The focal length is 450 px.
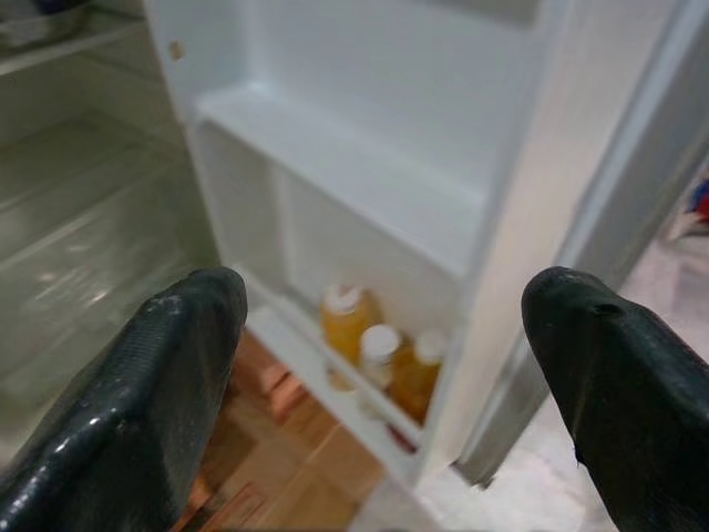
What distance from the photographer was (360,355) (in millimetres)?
505

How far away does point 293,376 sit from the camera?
33.13 inches

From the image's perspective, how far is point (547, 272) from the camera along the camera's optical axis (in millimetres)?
100

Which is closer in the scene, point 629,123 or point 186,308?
point 186,308

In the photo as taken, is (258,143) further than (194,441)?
Yes

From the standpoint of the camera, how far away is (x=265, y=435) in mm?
882

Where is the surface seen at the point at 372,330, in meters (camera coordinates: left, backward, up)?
(-0.015, -0.485, -0.069)

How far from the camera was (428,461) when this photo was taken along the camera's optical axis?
0.45 metres

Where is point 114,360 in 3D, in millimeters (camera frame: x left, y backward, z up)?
(34, -63, -13)

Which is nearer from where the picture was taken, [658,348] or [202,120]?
[658,348]

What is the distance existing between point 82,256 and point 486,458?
562mm

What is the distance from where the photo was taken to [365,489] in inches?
32.75

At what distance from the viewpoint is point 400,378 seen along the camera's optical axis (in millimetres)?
465

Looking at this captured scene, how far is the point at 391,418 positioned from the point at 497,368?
13.6 cm

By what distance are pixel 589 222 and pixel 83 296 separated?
2.060 ft

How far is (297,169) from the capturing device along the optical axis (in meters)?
0.38

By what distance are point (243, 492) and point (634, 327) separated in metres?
0.89

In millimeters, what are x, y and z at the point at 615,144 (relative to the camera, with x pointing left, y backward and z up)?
(-143, -251, 68)

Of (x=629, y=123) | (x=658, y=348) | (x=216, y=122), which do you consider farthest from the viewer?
(x=216, y=122)

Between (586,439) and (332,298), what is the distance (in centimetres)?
43.7

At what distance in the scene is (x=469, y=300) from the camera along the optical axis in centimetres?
27.8

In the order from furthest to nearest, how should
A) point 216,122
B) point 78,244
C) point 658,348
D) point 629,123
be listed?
point 78,244 > point 216,122 > point 629,123 > point 658,348

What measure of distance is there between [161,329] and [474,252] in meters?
0.21
